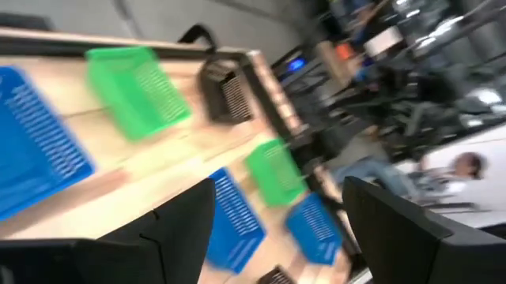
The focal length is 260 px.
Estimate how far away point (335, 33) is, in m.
4.124
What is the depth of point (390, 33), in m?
2.696
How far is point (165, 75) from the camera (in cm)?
47.5
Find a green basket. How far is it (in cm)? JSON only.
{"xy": [132, 86], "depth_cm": 47.6}
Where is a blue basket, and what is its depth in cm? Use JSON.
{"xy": [44, 162], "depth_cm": 32.1}
